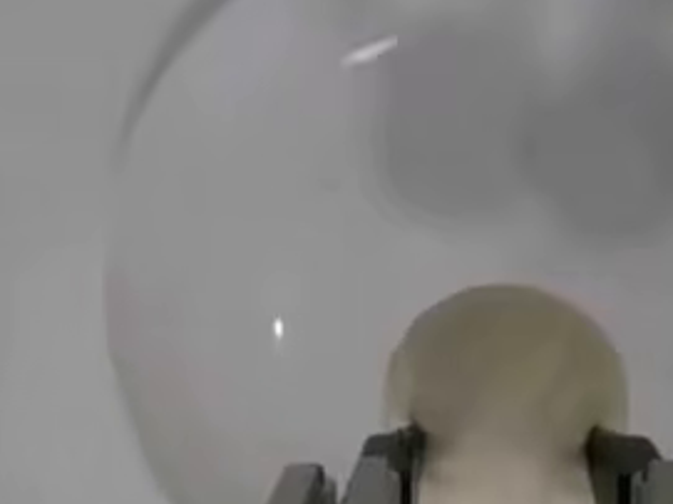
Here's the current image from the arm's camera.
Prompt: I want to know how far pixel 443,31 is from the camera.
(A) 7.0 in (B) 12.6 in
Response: (B) 12.6 in

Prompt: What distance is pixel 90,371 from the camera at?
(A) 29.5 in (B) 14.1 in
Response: (B) 14.1 in

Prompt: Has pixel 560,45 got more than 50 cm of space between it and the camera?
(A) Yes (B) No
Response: (B) No

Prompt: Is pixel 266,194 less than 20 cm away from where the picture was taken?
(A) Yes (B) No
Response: (B) No

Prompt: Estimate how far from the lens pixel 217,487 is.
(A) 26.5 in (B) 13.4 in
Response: (B) 13.4 in

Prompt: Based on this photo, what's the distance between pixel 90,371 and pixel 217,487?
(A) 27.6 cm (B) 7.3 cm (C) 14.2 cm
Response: (B) 7.3 cm

